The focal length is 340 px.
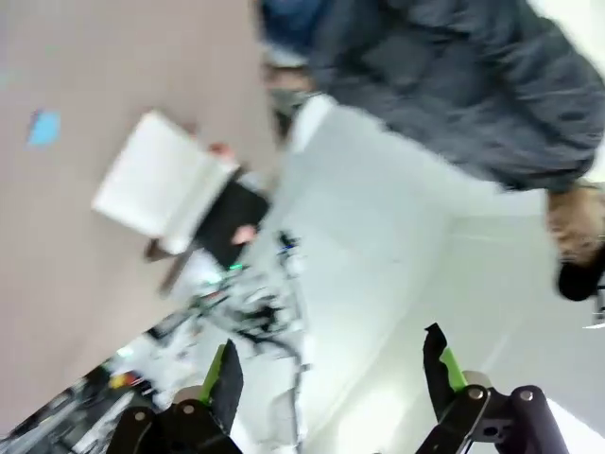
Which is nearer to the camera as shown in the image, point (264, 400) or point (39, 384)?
point (39, 384)

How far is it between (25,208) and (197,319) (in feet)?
8.304

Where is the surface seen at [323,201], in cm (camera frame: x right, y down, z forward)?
(23.6, -35.4, 398.7)

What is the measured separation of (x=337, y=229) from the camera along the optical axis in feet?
13.104

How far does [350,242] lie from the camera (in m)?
4.004

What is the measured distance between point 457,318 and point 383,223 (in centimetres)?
149.6

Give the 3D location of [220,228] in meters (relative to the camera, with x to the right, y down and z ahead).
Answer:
(-0.085, -0.004, 0.346)

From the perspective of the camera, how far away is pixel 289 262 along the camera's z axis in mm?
2288

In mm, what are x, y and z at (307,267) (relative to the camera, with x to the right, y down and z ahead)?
(49, 402, 3945)

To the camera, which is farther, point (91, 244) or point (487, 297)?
point (487, 297)

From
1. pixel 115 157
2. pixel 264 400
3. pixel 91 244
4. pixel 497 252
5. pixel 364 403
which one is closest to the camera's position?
pixel 115 157

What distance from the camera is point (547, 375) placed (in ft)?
5.385

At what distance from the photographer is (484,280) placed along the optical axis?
2.966 meters

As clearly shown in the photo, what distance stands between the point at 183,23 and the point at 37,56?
0.145 metres

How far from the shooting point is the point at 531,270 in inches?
95.11

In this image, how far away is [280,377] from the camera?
154.43 inches

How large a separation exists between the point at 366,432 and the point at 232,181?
11.217ft

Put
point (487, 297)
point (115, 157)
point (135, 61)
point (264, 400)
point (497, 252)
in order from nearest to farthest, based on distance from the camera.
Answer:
1. point (135, 61)
2. point (115, 157)
3. point (487, 297)
4. point (497, 252)
5. point (264, 400)

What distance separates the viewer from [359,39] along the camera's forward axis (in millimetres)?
511

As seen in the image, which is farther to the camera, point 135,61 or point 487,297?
point 487,297

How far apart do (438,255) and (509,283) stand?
1.502 m

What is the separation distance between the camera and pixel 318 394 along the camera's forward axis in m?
3.865

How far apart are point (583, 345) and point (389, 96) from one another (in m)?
2.061
